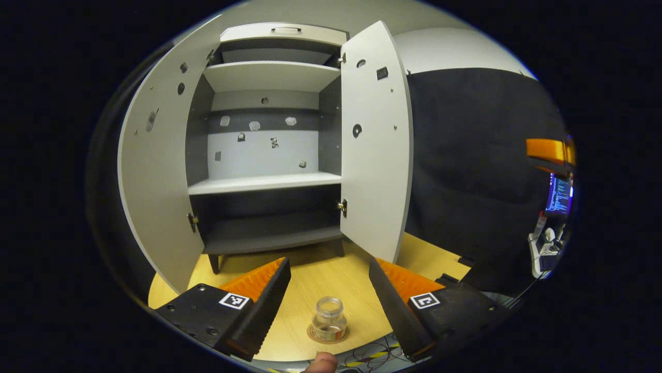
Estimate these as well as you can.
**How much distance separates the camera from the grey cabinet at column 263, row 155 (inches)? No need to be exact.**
25 inches.

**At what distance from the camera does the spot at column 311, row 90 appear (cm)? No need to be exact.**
63 centimeters.

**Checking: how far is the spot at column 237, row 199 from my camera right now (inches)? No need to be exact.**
24 inches.

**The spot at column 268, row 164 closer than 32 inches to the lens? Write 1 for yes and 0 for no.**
1

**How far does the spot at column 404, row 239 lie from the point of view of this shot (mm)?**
662 millimeters.

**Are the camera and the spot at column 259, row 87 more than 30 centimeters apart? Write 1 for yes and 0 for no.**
1

